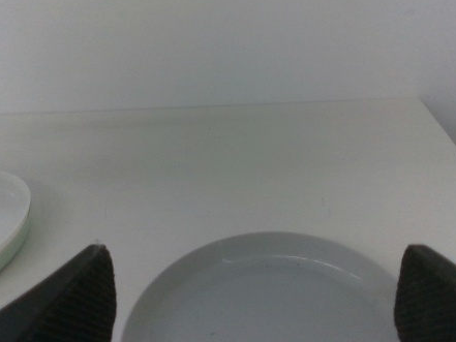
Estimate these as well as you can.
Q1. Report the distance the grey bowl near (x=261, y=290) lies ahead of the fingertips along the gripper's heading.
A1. Around 18.6 cm to go.

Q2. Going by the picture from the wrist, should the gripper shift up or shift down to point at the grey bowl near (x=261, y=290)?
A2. I'd say down.

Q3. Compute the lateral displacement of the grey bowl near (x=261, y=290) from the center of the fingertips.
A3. Around 1.5 cm right.

